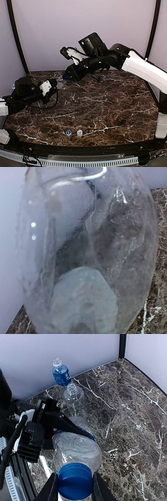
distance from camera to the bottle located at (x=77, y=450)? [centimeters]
Approximately 14.9 cm.
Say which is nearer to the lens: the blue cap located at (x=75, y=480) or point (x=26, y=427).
That would be the blue cap located at (x=75, y=480).
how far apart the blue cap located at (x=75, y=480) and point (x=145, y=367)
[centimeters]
It comes to 68.9 cm.
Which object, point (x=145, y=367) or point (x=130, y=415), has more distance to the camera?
Point (x=145, y=367), by depth.
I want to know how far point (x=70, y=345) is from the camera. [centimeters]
Estimated at 50.5 cm.
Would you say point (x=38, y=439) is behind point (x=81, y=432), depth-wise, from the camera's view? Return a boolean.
false
